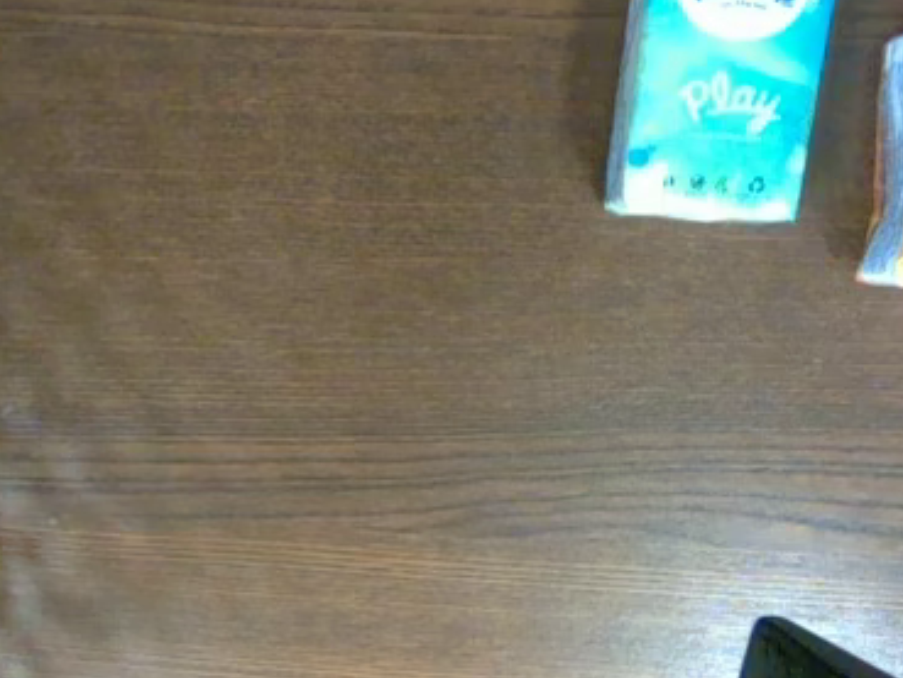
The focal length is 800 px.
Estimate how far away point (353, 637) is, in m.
0.301
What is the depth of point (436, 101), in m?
0.264
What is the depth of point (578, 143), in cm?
26.3
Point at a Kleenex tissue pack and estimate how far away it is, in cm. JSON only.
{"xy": [732, 6], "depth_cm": 22.5}
